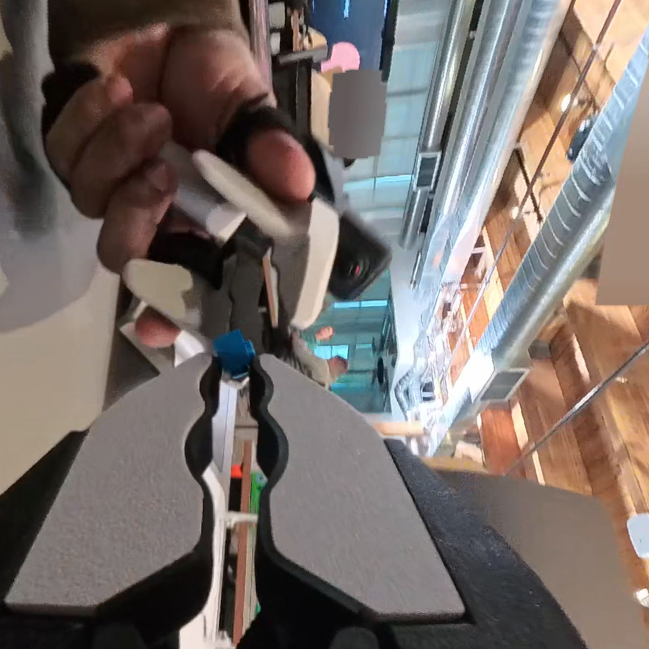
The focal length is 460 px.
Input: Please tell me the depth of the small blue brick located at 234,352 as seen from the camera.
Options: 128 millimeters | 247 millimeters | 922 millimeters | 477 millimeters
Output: 128 millimeters
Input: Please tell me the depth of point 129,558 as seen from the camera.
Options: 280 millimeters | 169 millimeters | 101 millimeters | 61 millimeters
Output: 61 millimeters
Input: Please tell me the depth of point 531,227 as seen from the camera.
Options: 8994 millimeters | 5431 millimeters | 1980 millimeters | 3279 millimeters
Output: 5431 millimeters
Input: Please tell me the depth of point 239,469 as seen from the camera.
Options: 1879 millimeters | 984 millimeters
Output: 1879 millimeters
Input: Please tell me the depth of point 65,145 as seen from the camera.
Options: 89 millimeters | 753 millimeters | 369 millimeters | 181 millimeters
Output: 181 millimeters
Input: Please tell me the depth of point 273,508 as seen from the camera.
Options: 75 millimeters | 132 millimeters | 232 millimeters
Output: 75 millimeters
